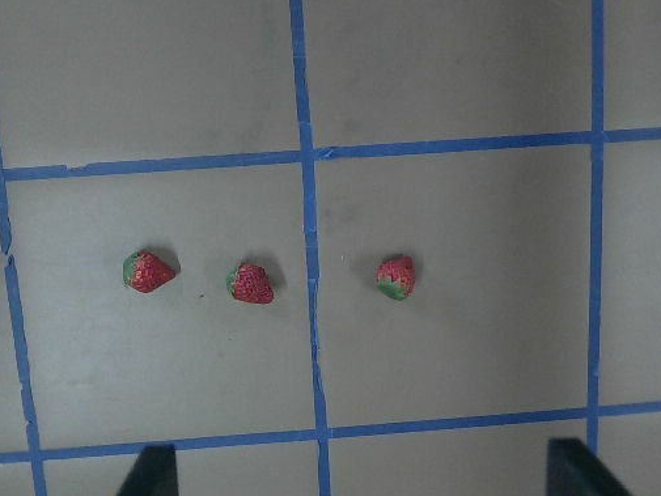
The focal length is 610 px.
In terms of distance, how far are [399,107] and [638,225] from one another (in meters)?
0.222

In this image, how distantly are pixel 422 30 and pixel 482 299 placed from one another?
0.728 ft

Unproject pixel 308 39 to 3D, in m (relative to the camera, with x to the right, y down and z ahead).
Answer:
(-0.017, -0.161, 0.466)

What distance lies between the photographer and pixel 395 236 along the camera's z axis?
0.497 m

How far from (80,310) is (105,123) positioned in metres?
0.152

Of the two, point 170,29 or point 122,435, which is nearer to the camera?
point 170,29

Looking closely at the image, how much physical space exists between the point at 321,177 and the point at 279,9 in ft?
0.433

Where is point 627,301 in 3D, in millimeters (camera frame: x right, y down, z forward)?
(250, 45, 520)

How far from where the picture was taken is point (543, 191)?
49.9 cm

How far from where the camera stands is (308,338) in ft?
1.658

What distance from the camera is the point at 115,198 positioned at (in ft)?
1.558

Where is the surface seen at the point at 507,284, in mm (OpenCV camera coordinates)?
(147, 30, 510)

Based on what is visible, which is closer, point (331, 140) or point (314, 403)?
point (331, 140)

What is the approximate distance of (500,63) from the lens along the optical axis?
47.9 centimetres

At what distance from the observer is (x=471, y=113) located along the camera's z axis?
484 millimetres

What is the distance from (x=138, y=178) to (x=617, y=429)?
460mm

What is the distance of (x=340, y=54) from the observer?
1.540ft

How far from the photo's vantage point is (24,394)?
49.4 cm

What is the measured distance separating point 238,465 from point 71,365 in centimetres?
16.3

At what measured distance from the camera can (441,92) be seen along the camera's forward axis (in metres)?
0.480
